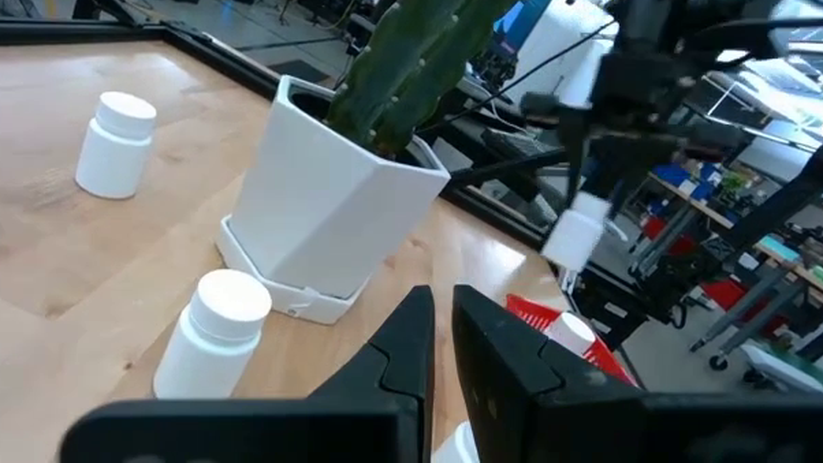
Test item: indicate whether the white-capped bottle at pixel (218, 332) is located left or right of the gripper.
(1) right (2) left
(2)
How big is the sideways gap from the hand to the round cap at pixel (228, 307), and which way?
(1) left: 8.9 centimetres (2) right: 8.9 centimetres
(1)
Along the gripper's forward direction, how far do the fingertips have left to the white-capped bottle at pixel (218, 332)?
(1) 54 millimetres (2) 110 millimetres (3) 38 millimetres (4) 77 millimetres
(4)
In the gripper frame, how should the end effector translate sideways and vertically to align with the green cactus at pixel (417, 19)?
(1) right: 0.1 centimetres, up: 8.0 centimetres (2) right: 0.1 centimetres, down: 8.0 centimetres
(1)
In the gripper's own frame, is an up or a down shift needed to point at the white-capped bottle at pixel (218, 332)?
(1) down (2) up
(1)
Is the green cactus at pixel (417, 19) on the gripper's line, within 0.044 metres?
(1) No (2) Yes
(1)
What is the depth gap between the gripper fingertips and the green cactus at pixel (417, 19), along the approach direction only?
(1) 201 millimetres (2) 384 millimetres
(1)
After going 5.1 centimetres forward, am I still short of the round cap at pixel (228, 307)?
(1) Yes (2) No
(1)
